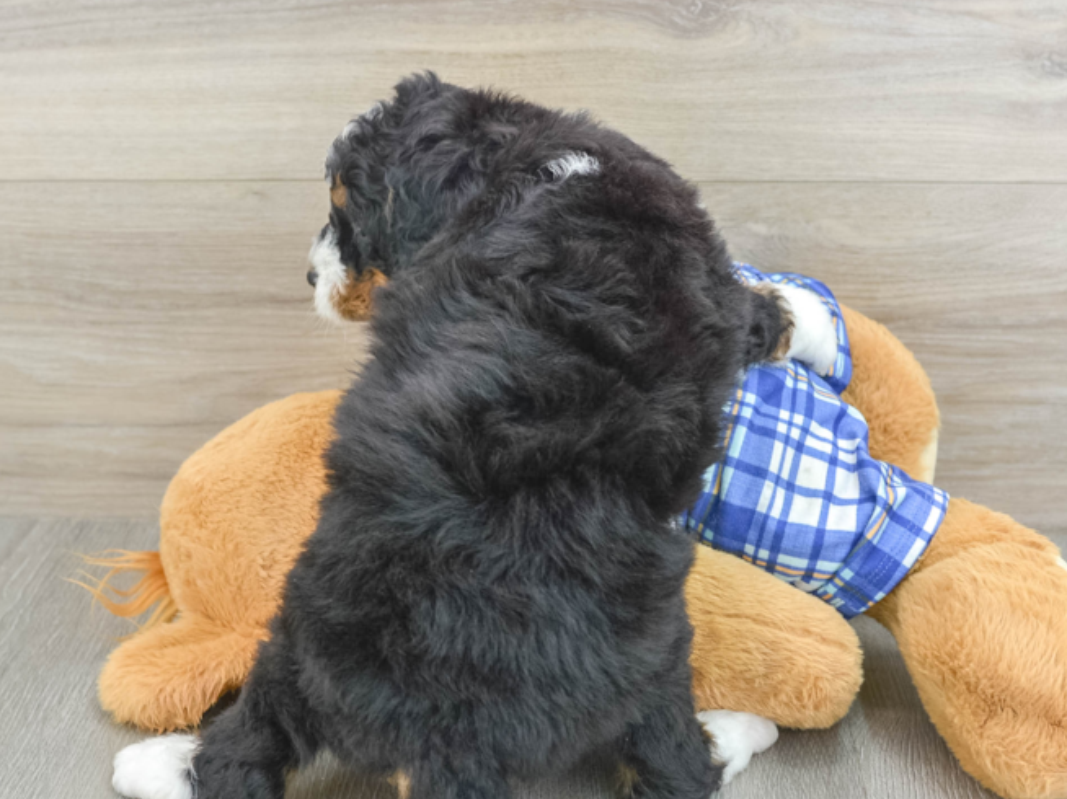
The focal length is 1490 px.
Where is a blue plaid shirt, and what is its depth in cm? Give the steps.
Position in the image: (813, 483)
Opposite edges: (738, 268), (865, 607)
Apparent span = √((865 − 738)² + (607 − 268)²) = 362 px
Actual span ≈ 17.7 cm
Depth = focal length × actual span ÷ apparent span = 1490 × 17.7 ÷ 362 = 72.9 cm
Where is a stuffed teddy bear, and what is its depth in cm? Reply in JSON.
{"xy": [751, 620], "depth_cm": 71.3}
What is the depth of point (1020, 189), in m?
0.841
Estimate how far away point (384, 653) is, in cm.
59.2
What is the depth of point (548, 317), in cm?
59.4
